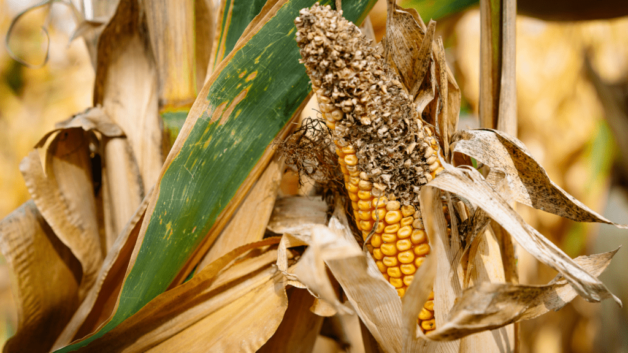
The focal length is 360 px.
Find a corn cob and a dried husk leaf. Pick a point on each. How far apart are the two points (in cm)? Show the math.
Corn cob: pixel (372, 143), depth ≈ 20.6 cm
Dried husk leaf: pixel (520, 229), depth ≈ 17.5 cm
Gap in the image plane ≈ 8.0 cm
Depth gap = 20.6 − 17.5 = 3.1 cm
Total distance = √(gap in the image plane² + depth gap²) = √(8.0² + 3.1²) = 8.6 cm
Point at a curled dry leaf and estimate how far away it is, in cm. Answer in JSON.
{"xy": [512, 301], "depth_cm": 17.0}
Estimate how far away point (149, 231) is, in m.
0.23
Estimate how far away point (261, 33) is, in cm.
23.0
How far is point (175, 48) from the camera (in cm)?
29.7
